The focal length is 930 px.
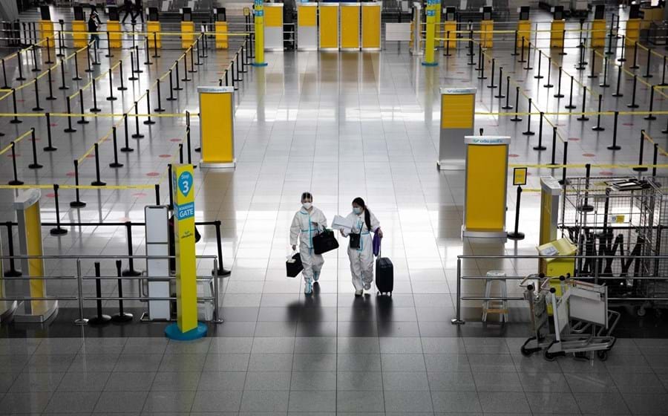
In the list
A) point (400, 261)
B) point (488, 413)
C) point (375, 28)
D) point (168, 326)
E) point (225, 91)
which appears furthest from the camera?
point (375, 28)

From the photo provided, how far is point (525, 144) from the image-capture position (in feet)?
60.4

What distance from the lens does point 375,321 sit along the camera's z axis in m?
10.1

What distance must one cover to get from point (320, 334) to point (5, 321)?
3.51 m

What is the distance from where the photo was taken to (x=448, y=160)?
1653cm

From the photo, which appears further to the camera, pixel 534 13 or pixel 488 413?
pixel 534 13

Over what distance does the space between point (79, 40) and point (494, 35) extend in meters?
15.7

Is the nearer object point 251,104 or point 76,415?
point 76,415

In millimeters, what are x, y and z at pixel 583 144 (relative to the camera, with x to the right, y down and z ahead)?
(4929, -1256, 18328)

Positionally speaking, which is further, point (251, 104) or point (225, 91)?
point (251, 104)

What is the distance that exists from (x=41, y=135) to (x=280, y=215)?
7505mm

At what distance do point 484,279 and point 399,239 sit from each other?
2402mm

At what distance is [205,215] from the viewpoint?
553 inches

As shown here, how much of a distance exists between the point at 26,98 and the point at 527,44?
57.0 ft

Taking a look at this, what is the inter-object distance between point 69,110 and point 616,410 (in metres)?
14.0

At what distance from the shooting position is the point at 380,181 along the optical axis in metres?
15.8

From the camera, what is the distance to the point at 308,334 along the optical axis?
32.1ft

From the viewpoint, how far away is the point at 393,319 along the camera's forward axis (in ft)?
33.4

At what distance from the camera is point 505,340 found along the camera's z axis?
9664mm

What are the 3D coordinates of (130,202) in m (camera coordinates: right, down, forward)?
(-3.24, -0.09, 14.71)

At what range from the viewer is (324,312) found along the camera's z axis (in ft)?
34.1

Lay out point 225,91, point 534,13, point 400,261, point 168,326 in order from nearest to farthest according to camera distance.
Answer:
1. point 168,326
2. point 400,261
3. point 225,91
4. point 534,13

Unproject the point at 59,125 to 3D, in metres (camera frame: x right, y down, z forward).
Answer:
(-6.01, -1.81, 20.25)
